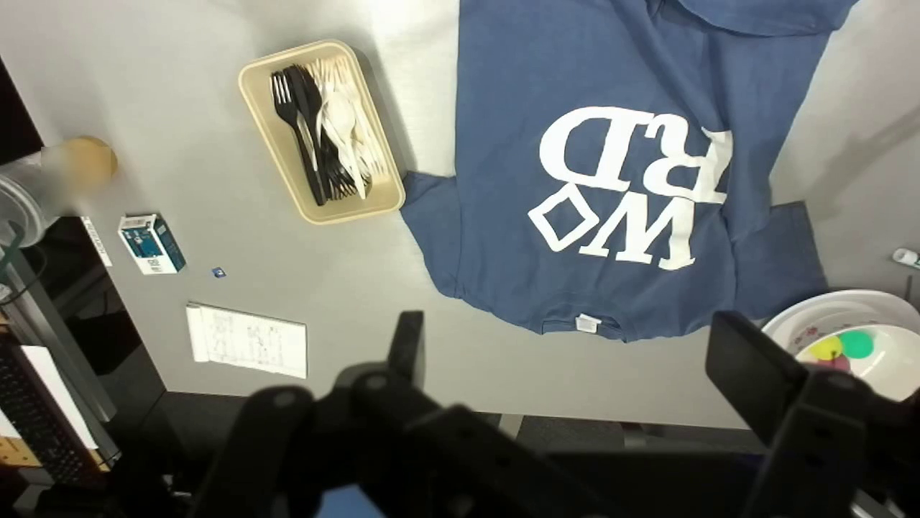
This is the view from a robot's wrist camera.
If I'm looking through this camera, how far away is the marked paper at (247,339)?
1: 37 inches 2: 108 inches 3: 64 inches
1: 37 inches
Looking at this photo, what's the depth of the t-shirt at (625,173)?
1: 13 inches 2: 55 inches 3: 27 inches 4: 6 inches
3: 27 inches
